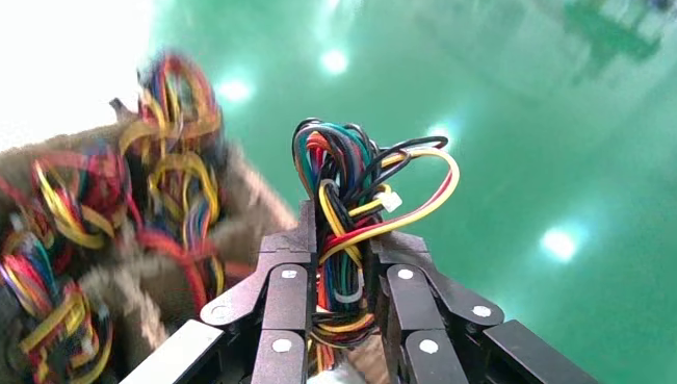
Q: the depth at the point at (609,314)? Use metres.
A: approx. 1.39 m
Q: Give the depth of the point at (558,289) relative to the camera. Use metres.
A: approx. 1.41 m
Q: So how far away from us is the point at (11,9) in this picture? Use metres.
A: approx. 1.28 m
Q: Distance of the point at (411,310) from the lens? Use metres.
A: approx. 0.10 m
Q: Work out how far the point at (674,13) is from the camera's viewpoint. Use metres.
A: approx. 3.27 m
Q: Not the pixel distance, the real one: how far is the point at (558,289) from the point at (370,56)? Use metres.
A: approx. 1.21 m
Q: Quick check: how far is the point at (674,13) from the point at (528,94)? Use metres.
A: approx. 1.95 m
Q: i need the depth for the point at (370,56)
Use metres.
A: approx. 2.04 m
